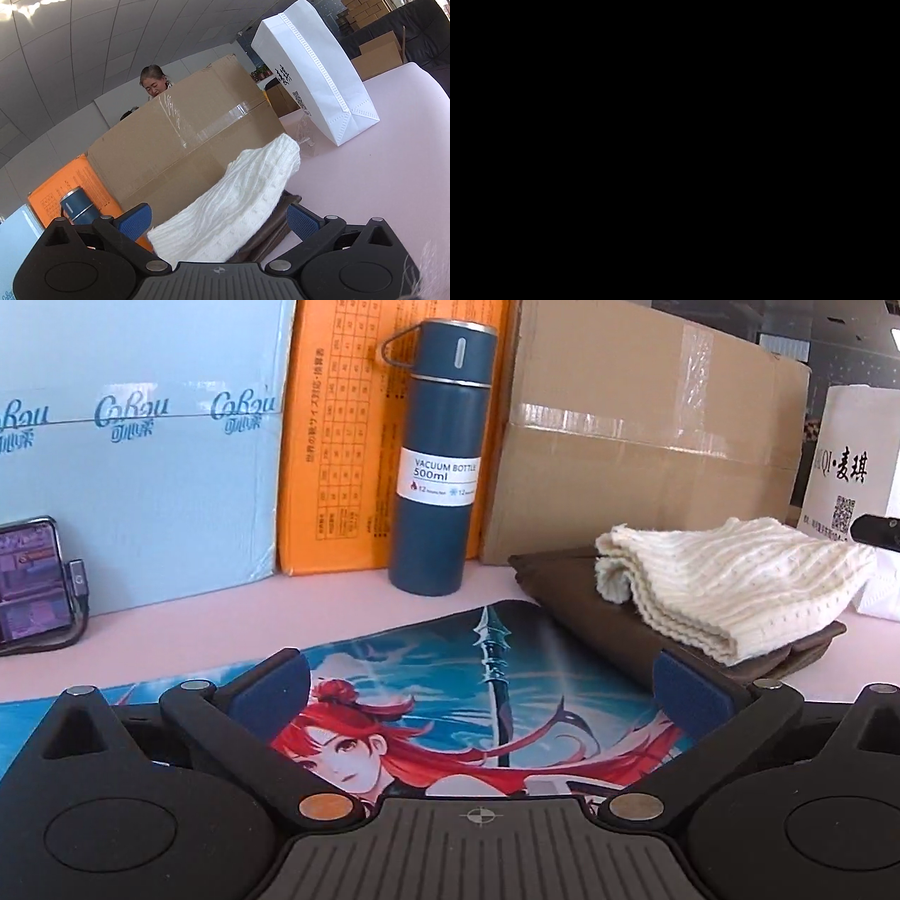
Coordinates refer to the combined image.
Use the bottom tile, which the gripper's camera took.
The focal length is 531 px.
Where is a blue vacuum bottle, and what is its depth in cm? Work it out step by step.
Pixel: (440, 461)
Endpoints: (406, 591), (442, 320)
Size in pixels = √((442 − 406)² + (591 − 320)²) = 273 px
Real size ≈ 22.3 cm
Depth = focal length × real size / size in pixels = 531 × 22.3 / 273 = 43.4 cm
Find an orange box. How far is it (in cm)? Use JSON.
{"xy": [369, 419], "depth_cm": 43.6}
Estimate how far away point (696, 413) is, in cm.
54.1
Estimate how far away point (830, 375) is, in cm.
478.0
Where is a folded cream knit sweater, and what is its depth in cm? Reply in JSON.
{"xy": [730, 585], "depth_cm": 38.8}
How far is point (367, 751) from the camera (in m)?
0.241
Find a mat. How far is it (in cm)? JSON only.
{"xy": [453, 702], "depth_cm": 29.6}
